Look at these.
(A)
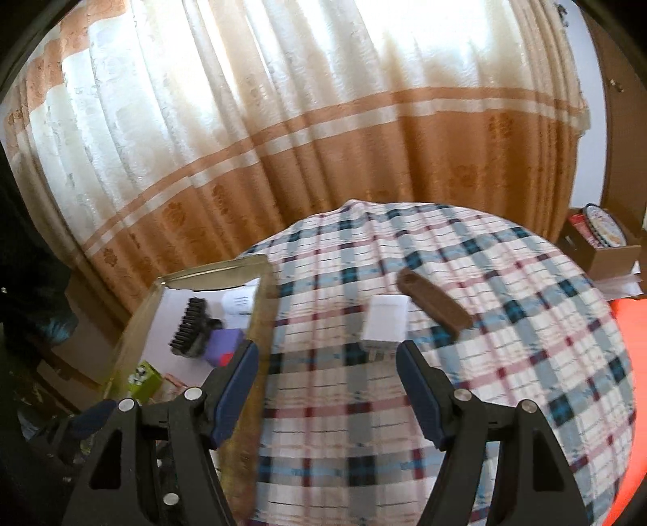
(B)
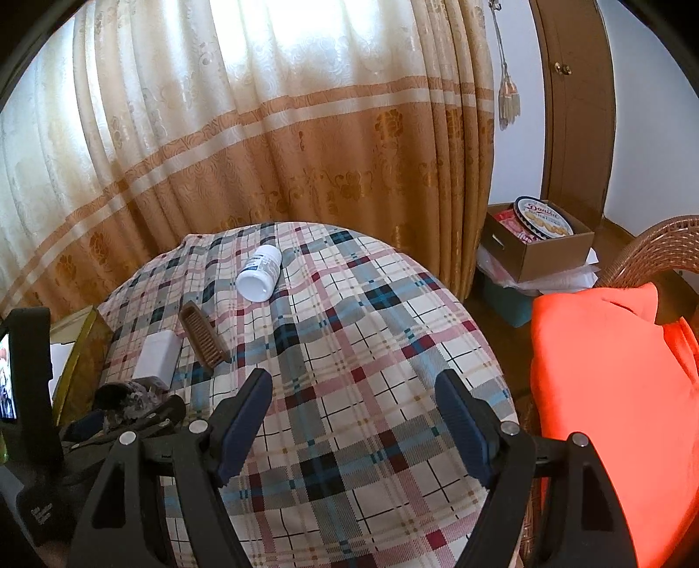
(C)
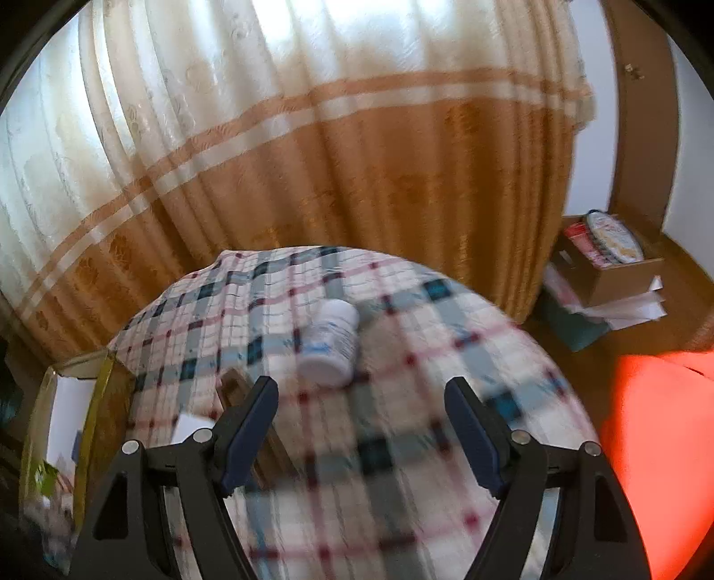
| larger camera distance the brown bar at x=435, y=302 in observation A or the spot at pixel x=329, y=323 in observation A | The spot at pixel x=329, y=323 in observation A |
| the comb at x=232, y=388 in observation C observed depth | 18.2 cm |
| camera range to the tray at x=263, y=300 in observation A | 25.0 cm |
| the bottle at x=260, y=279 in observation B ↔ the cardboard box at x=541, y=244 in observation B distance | 74.9 cm |
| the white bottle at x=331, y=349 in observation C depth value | 16.6 cm |
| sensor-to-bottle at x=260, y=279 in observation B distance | 22.3 cm |
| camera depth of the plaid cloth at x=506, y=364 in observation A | 15.7 cm |
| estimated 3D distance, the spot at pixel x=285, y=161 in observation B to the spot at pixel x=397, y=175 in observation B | 31.0 cm |
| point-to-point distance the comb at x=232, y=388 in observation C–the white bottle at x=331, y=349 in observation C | 8.6 cm |
